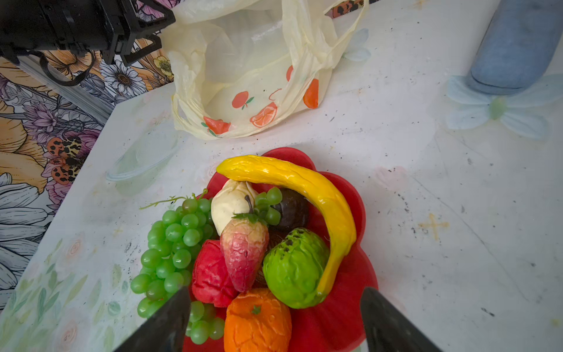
the red plate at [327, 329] relative to gripper: 0.050 m right, then 0.106 m down, then 0.047 m forward
